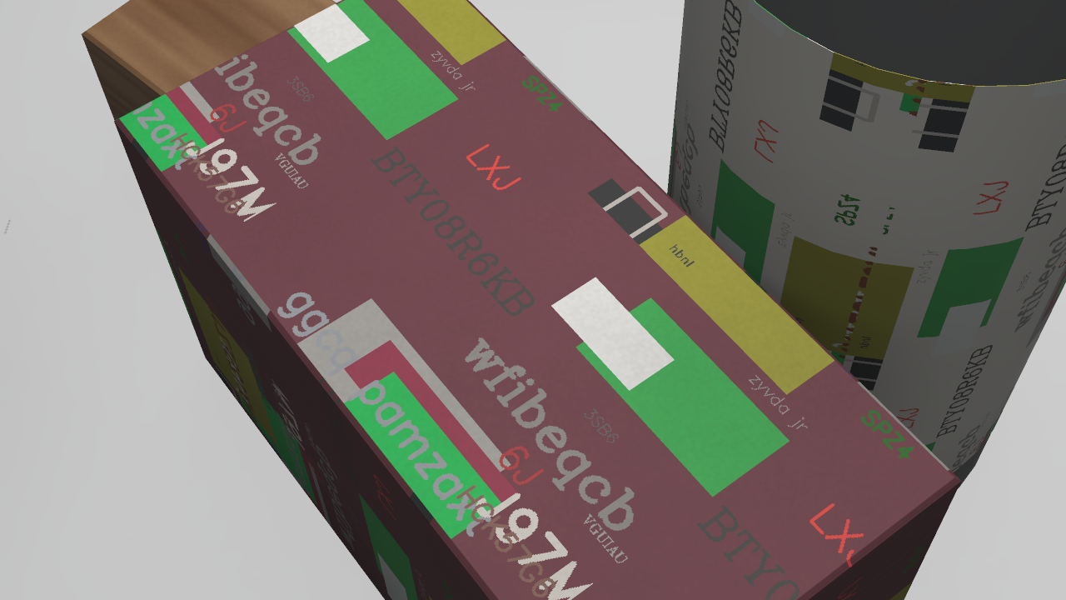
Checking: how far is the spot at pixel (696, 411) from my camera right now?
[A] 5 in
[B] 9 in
[B] 9 in
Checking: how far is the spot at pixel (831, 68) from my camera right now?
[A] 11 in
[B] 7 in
[B] 7 in
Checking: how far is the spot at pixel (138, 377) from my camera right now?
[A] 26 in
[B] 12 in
[B] 12 in
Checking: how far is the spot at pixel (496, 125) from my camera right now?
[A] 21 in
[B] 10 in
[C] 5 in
[B] 10 in
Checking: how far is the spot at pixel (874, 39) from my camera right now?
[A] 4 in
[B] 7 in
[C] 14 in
[B] 7 in
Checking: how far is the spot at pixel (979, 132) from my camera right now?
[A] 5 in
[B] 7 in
[B] 7 in
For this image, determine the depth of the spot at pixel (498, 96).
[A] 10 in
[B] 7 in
[A] 10 in
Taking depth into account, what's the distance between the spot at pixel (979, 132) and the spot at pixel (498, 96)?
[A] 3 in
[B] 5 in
[A] 3 in
